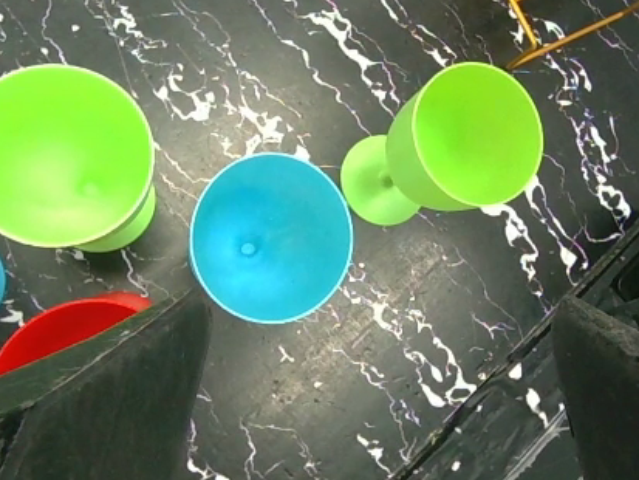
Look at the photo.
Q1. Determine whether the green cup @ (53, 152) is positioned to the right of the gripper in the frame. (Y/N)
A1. N.

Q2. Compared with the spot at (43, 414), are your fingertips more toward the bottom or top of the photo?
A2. Top.

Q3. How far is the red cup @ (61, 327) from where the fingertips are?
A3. 20.0 centimetres.

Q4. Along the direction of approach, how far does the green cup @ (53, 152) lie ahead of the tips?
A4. 15.9 centimetres.

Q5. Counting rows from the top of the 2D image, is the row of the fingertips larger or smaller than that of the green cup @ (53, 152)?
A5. Larger.

